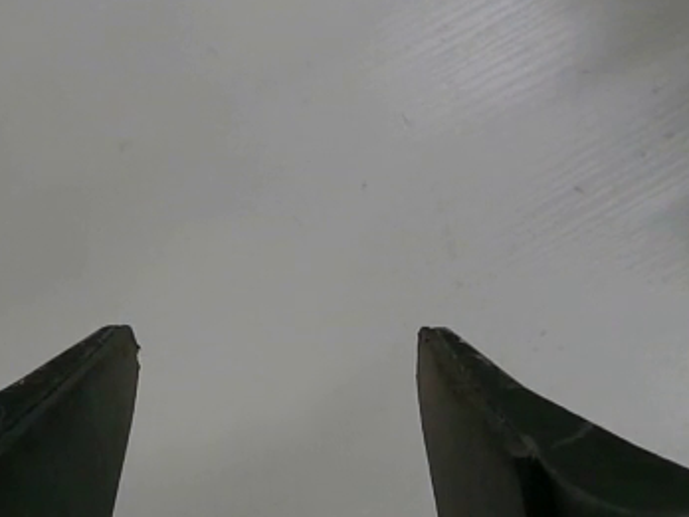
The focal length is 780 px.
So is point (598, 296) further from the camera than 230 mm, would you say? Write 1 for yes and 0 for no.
1
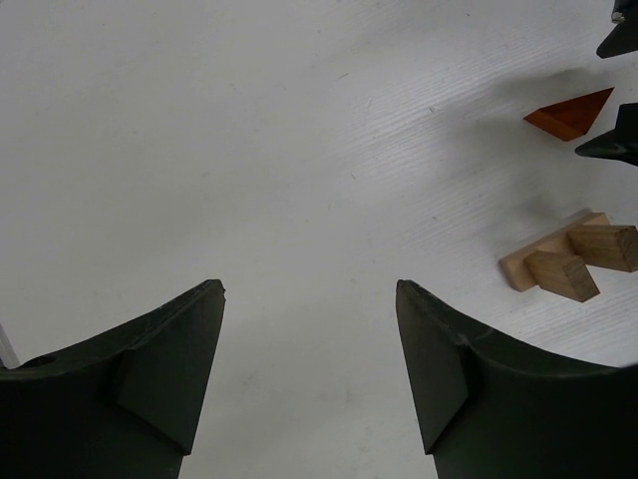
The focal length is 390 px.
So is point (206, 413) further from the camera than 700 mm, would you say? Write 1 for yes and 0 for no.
0
